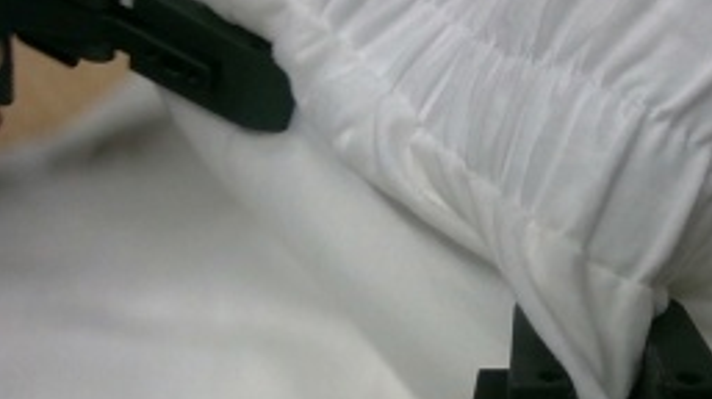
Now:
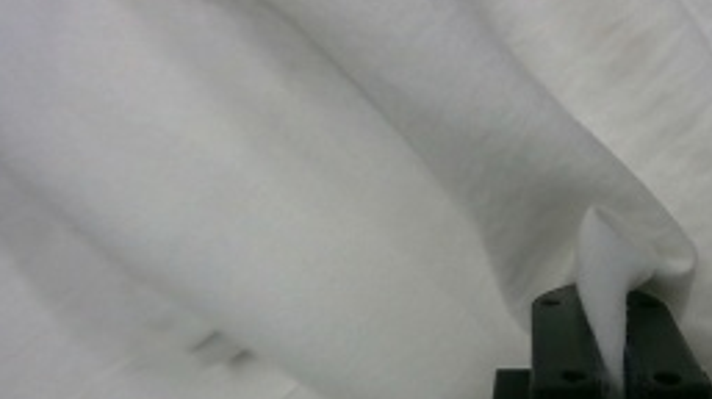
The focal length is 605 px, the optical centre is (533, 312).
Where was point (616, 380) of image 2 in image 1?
moved
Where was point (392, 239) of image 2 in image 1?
out of view
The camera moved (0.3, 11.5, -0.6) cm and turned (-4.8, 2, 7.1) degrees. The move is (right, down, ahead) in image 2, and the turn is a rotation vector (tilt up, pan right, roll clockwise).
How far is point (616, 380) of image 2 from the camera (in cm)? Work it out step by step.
Match in image 1: it moved, so can't triangulate
Depth by eye ≈ 9.0 cm
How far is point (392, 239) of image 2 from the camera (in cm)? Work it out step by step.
Match in image 1: out of view, so can't triangulate
Depth by eye ≈ 14.3 cm
